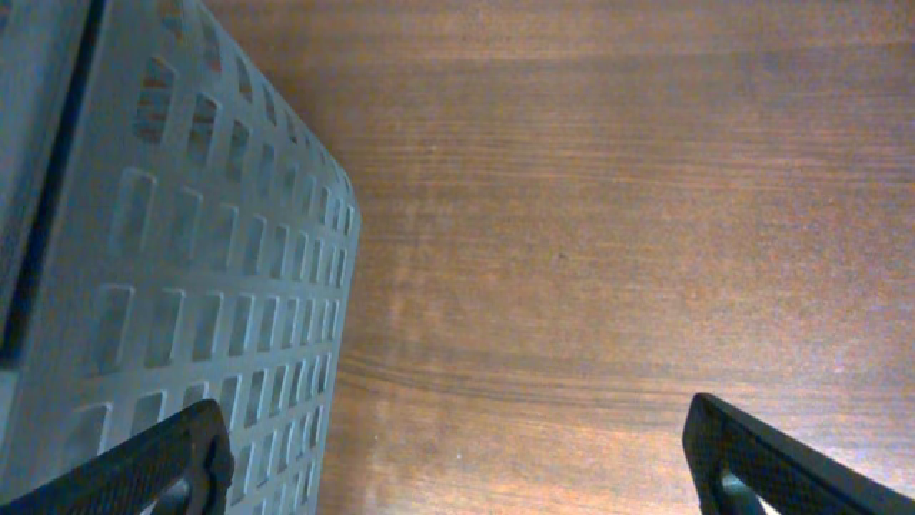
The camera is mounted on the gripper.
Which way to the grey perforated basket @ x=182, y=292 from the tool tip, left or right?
left
